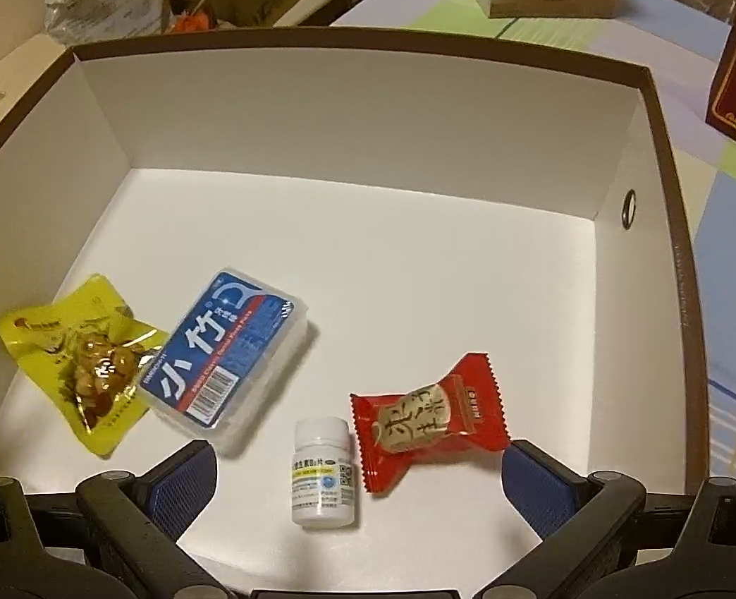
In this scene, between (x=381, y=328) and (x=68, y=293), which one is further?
(x=68, y=293)

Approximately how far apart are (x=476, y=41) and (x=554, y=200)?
115 mm

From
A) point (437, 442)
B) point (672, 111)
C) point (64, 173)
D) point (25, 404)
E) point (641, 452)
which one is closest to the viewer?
point (641, 452)

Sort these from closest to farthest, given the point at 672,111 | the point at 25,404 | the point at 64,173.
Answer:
1. the point at 25,404
2. the point at 64,173
3. the point at 672,111

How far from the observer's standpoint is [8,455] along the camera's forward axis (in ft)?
0.83

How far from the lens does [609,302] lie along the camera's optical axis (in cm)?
25.4

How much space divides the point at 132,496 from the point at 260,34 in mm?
242

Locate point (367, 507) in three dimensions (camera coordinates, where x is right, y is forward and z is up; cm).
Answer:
(0.0, 23.2, -9.6)

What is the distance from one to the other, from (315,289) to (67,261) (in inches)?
6.99

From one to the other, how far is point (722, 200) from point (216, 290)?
0.34 m

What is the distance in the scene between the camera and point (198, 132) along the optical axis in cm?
32.2

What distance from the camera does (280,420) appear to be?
0.26 metres

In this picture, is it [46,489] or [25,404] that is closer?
[46,489]

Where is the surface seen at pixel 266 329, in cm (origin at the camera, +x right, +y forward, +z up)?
(-4.9, 25.2, -1.4)

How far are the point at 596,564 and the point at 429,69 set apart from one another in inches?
9.35

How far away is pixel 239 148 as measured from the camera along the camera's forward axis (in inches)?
12.97

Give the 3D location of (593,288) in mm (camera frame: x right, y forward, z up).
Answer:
(129, 284, 7)

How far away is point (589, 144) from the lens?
25.9 centimetres

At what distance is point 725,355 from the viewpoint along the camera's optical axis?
0.25 m

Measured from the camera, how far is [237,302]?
261 millimetres

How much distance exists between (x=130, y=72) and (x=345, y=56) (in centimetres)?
14.0

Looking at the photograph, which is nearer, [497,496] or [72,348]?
[497,496]

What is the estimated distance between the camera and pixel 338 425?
0.778ft
